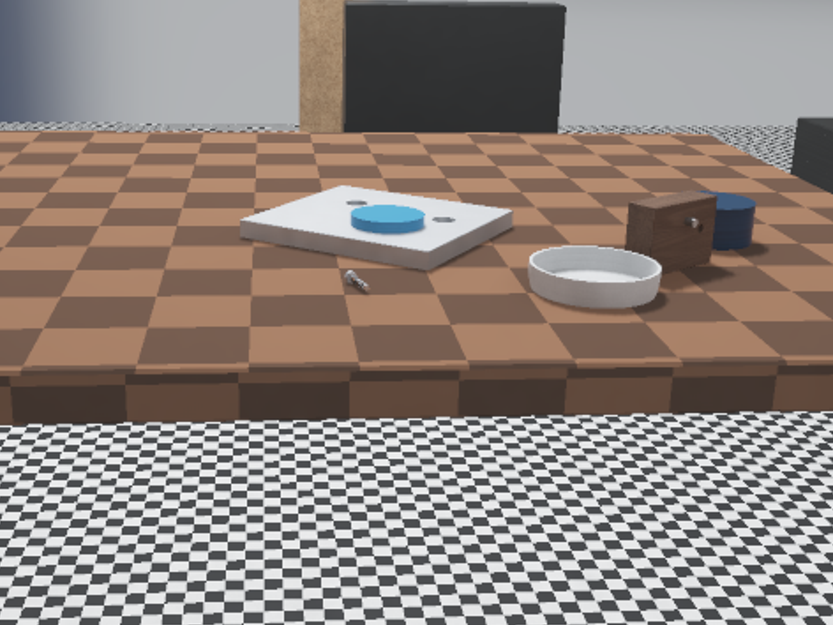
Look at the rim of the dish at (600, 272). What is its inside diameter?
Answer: Approx. 7.9 cm.
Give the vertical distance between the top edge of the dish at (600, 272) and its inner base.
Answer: Approx. 1.4 cm.
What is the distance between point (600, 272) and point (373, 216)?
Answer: Approx. 16.6 cm.
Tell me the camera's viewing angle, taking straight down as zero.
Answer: Approx. 71 degrees.
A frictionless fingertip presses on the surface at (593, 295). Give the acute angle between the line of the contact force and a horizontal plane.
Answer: Approx. 6 degrees.
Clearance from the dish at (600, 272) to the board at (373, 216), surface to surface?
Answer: Approx. 6.6 cm.
